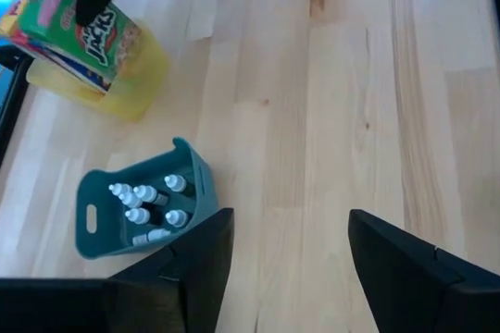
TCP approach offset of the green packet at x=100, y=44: 26.6cm
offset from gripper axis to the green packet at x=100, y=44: left: 19.4cm / up: 7.3cm
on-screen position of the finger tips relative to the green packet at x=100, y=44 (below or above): below
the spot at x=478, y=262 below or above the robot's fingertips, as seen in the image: below
